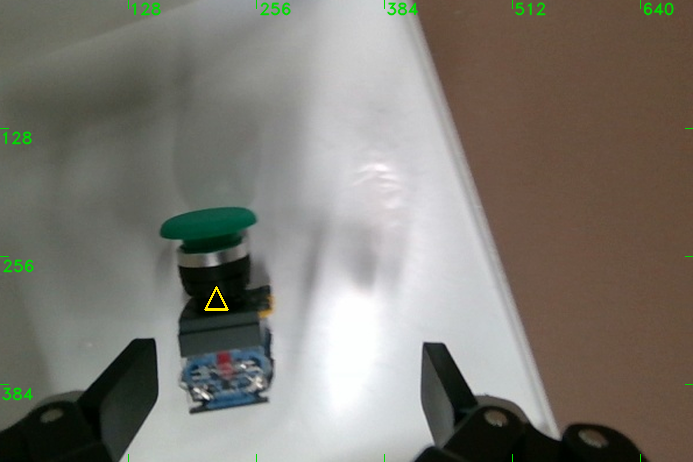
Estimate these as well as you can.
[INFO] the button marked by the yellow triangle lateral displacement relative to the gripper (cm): left 3.3
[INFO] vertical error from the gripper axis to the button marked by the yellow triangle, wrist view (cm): up 1.2
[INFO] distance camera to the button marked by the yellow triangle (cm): 18.4
